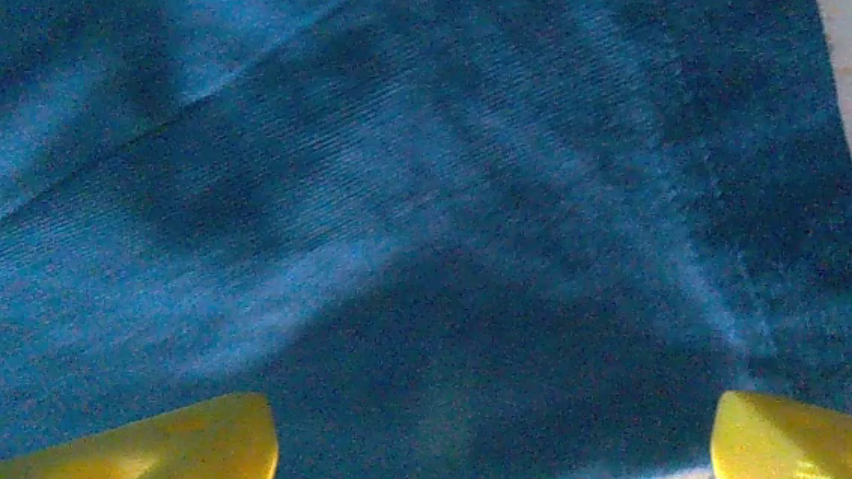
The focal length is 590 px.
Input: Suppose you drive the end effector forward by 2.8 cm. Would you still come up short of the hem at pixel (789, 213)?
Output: no
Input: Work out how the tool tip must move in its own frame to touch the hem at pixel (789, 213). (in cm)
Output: 4.6 cm right / 3.0 cm up / 1.3 cm forward
